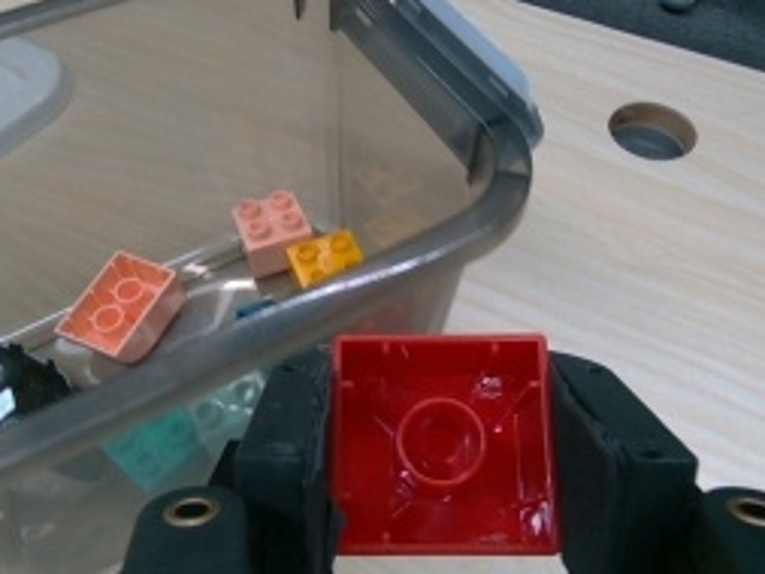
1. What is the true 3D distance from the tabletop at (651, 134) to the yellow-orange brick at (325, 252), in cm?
~22.5 cm
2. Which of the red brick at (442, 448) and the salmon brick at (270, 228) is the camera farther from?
the salmon brick
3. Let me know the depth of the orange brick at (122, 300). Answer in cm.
~28.7 cm
